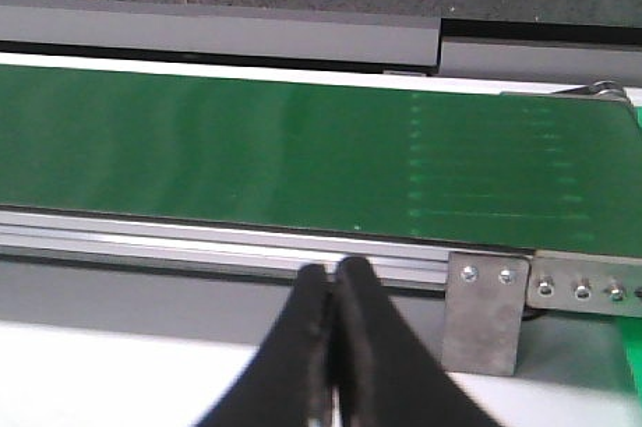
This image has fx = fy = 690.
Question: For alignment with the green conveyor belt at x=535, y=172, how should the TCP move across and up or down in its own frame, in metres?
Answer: right 0.100 / down 0.074

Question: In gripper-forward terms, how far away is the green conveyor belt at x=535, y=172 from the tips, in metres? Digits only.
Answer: 0.221

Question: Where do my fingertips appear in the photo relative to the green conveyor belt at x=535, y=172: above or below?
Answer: below

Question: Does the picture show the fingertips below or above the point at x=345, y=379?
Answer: above

